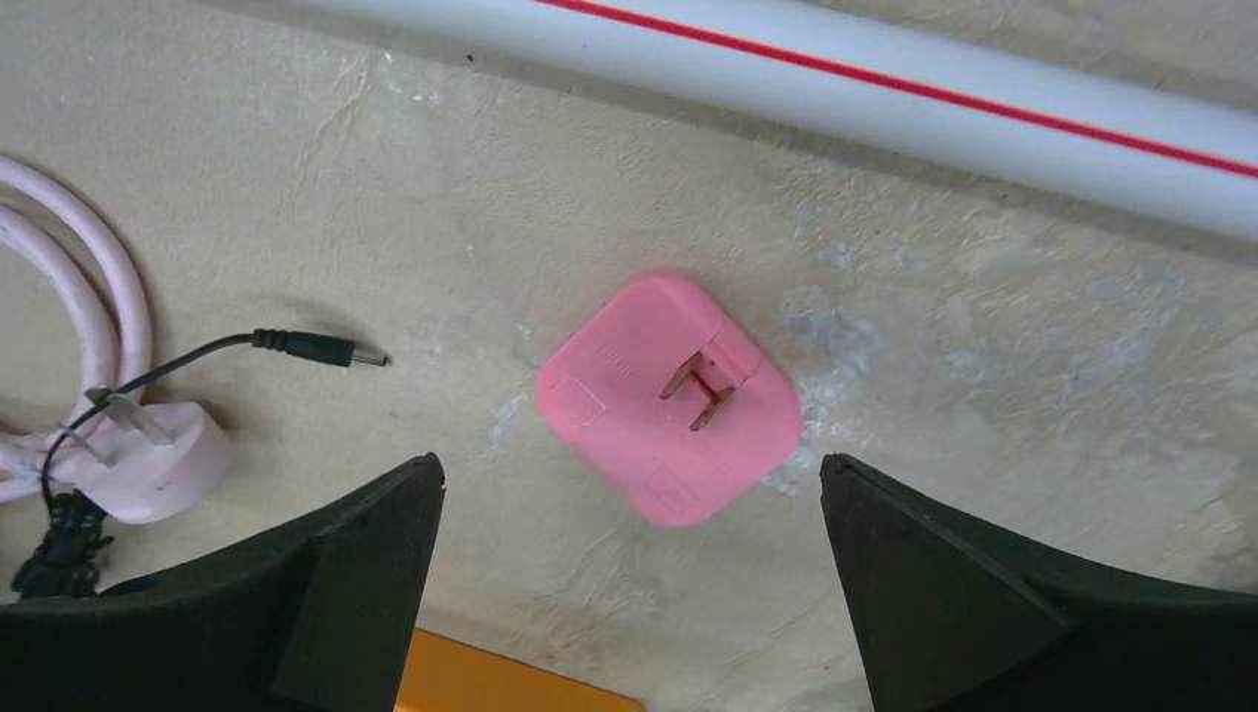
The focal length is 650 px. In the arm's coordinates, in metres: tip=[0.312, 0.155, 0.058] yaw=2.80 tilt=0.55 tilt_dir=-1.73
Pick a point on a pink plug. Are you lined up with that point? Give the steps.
Pink plug: at (666, 399)
Spot straight below the gripper: (646, 429)
Gap right in the picture ≈ 0.005 m
Gap up in the picture ≈ 0.009 m
Picture right, in the arm's axes = (cos(yaw), sin(yaw)) = (cos(2.80), sin(2.80)) = (-0.942, 0.335)
Picture up, in the arm's axes = (-sin(yaw), cos(yaw)) = (-0.335, -0.942)
Move = gap right × picture right + gap up × picture up = 0.005 × (-0.942, 0.335) + 0.009 × (-0.335, -0.942) = (-0.008, -0.007) m
New position = tip + move = (0.312, 0.155) + (-0.008, -0.007) = (0.304, 0.148) m
Length of the move = √((-0.008)² + (-0.007)²) = 0.011 m
Lined up (within 0.02 m)? 0.011 < 0.02, so yes
